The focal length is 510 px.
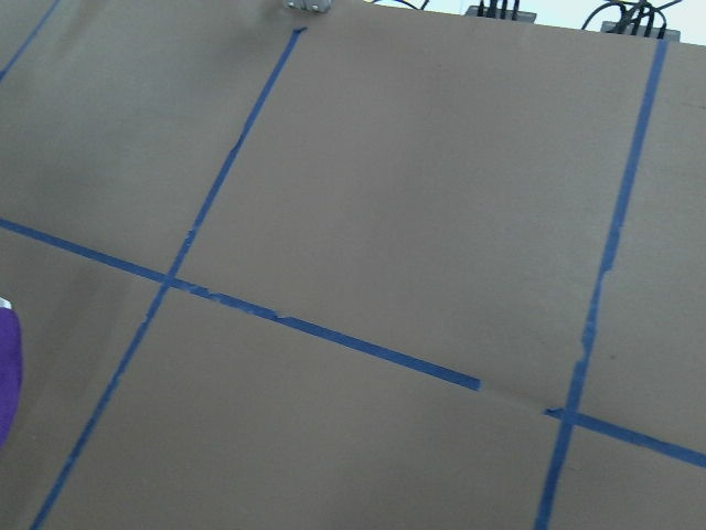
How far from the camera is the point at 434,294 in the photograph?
0.465 meters

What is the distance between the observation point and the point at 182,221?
1.798 ft

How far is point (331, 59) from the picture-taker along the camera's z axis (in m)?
0.602

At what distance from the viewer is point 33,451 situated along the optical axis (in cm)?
47.4

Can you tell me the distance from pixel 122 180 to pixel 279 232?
0.210 metres

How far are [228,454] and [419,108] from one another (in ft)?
1.286

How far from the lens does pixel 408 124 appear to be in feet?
1.786

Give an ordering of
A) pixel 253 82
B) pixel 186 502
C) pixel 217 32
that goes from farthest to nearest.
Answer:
pixel 217 32 > pixel 253 82 > pixel 186 502

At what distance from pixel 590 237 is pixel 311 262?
25.9 cm

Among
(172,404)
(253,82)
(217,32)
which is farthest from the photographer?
(217,32)

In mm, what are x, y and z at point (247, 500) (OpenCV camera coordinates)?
(-89, 197, 423)

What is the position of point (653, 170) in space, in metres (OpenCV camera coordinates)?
(0.278, -0.086, 0.474)

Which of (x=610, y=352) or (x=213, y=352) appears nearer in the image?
(x=610, y=352)

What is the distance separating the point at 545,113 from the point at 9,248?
603 mm

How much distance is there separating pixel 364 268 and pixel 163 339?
0.678 ft

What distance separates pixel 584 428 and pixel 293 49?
0.514m

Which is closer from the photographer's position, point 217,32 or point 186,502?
point 186,502

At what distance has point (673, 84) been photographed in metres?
0.506

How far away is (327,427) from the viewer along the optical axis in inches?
17.13

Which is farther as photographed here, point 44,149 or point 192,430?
point 44,149

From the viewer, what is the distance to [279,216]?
0.527m

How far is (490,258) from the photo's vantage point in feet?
1.537

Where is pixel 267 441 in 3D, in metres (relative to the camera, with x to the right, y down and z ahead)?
(-0.075, 0.153, 0.439)
